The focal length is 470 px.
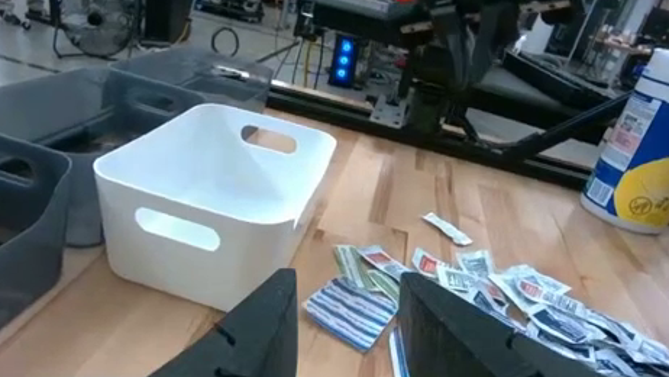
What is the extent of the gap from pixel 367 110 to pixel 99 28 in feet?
10.286

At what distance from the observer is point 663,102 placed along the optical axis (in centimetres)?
55.8

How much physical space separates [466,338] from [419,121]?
2.361 feet

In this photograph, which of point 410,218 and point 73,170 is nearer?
point 73,170

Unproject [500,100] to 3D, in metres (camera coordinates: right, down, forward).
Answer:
(0.320, -0.169, 0.937)

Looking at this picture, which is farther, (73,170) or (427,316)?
(73,170)

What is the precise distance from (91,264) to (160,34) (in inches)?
137.71

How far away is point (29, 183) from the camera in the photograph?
33.0 centimetres

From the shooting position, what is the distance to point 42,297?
0.306 m

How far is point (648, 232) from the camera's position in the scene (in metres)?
0.625

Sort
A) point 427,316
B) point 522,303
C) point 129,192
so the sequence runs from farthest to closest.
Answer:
point 522,303, point 129,192, point 427,316

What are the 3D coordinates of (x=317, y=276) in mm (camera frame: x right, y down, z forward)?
(-15, 75, 396)

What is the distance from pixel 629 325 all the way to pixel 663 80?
0.304 meters

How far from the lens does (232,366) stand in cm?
6.2

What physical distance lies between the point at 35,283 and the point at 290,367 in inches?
11.06

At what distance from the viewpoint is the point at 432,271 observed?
433 mm

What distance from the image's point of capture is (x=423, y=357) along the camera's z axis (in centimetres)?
9.0

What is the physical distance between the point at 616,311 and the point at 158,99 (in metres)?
0.522

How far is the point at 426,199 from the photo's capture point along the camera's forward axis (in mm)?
581

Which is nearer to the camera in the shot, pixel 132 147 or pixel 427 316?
pixel 427 316

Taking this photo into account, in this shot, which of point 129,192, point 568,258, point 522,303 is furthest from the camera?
point 568,258

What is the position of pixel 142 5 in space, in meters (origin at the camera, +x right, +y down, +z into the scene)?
(-1.376, -1.308, 3.329)

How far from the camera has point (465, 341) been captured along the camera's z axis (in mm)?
72
